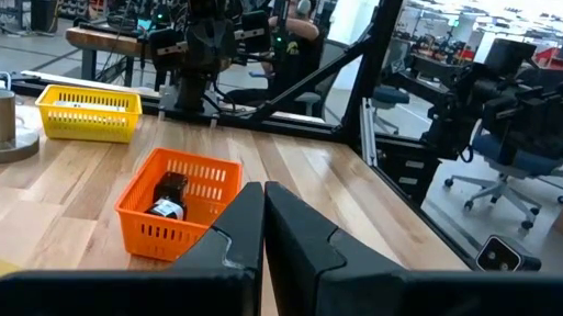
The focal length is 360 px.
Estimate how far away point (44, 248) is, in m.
0.340
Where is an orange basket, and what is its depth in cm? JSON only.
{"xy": [158, 236], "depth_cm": 33.6}
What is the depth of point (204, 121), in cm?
75.4
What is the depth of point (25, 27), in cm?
494.4
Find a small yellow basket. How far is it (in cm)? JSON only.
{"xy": [87, 114], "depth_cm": 54.8}
